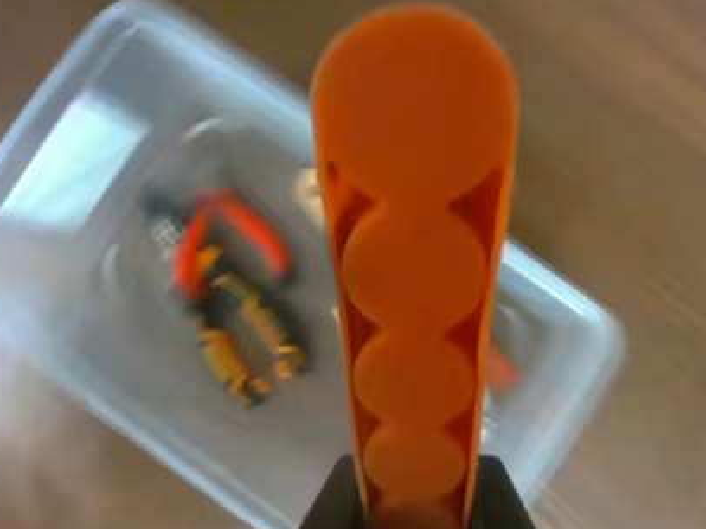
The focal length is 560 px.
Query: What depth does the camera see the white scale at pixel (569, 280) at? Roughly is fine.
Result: Not in this picture
Query: Give a pixel on the container, and its distance along the optical axis in meters.
Result: (37, 227), 0.35 meters
Query: What's the length of the vector from pixel (123, 111) to pixel (73, 211)? Roughly is fine.
Result: 0.07 meters
